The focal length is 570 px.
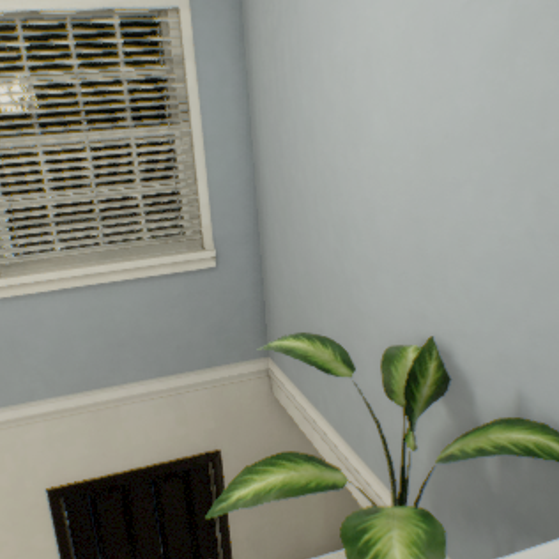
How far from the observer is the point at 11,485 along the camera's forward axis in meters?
3.38

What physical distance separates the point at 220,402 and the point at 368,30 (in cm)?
253

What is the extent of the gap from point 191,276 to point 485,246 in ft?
7.27

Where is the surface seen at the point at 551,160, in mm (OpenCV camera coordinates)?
(605, -266, 1302)

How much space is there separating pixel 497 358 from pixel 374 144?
2.88ft

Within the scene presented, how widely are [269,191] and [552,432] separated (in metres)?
2.18

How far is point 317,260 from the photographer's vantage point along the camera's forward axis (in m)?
2.71

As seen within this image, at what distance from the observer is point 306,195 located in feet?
8.90

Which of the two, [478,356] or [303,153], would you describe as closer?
[478,356]

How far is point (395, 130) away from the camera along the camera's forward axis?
74.5 inches

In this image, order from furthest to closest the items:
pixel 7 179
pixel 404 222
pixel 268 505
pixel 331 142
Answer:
pixel 268 505, pixel 7 179, pixel 331 142, pixel 404 222

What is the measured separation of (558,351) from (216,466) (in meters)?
2.88

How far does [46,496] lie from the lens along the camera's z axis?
347 centimetres

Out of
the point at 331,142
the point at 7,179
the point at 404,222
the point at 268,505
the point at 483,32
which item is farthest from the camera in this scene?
the point at 268,505

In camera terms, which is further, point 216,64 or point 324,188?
point 216,64

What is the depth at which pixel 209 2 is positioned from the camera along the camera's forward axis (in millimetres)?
3163

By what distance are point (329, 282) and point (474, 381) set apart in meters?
1.02

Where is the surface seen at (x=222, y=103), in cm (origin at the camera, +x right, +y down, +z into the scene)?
(-34, -103, 331)

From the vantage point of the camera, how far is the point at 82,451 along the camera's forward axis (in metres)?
3.48

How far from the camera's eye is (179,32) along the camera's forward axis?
10.5 ft

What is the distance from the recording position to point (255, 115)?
3279mm

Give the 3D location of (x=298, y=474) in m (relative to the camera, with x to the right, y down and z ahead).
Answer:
(0.04, 0.50, 1.46)

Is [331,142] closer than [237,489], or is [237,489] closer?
[237,489]
